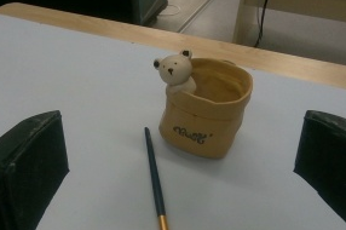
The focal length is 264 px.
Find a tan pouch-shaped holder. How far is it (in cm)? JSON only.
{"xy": [205, 107], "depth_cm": 22.2}
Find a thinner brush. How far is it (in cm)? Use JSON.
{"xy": [157, 191], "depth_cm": 24.1}
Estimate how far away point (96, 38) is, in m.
0.455
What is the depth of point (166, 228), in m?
0.216
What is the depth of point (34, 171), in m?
0.073
